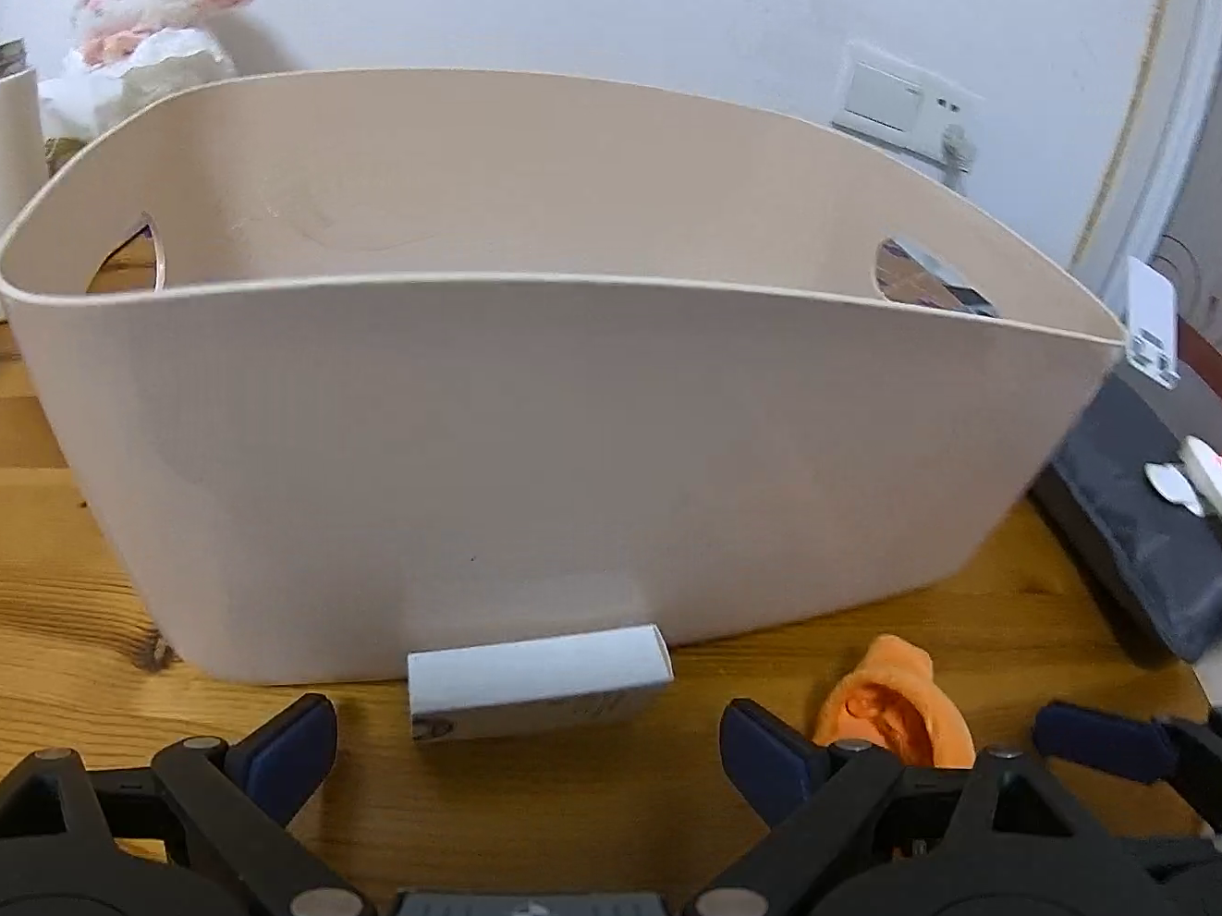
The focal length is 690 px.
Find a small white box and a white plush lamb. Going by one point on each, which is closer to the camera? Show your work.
Small white box: pixel (539, 691), depth ~ 14.4 cm
White plush lamb: pixel (152, 10), depth ~ 31.0 cm
Comparison: 14.4 < 31.0
Answer: small white box
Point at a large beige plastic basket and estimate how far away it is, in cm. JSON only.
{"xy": [530, 454], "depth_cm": 11.2}
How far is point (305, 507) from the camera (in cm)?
11.3
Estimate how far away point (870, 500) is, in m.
0.147
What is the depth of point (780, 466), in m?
0.129
